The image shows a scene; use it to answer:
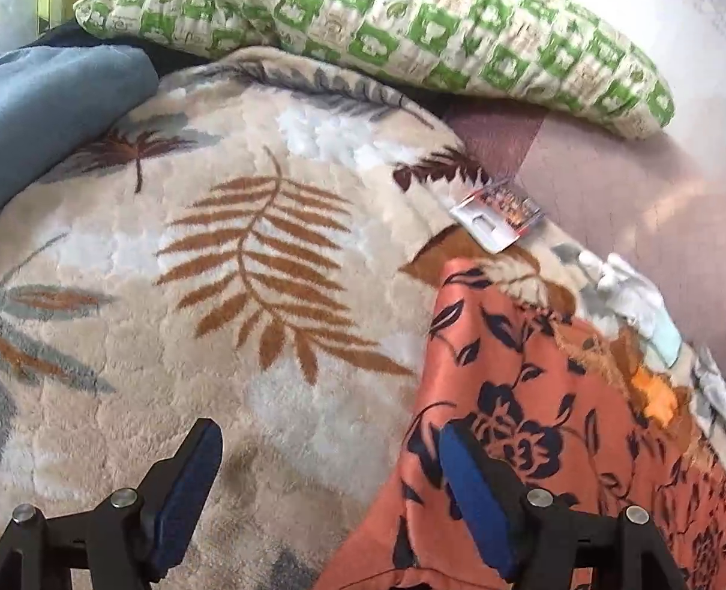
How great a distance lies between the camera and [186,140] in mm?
253

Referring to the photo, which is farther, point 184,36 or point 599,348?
point 184,36

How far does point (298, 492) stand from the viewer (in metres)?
0.135

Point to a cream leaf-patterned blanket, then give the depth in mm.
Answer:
(185, 276), 179 mm

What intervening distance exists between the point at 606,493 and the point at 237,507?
200 millimetres

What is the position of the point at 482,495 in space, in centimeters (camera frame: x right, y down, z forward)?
(3.1, 4.9, 8.0)

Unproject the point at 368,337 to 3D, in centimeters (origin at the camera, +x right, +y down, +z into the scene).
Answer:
(0.3, 2.3, 19.9)

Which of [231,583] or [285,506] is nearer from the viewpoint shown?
[231,583]

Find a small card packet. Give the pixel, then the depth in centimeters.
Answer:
(497, 216), 31.7 centimeters

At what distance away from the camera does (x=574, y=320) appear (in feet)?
0.846

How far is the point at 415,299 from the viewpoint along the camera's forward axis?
0.229 metres

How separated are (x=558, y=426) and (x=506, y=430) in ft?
0.124

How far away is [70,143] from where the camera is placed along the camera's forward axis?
203mm

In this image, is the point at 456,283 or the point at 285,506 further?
the point at 456,283

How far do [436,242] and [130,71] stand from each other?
304 mm

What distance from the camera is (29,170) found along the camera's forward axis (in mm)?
171

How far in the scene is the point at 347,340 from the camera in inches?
7.57

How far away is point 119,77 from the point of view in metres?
0.226

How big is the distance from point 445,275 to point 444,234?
0.074 m

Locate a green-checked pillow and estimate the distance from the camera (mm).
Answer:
(389,18), 264 mm
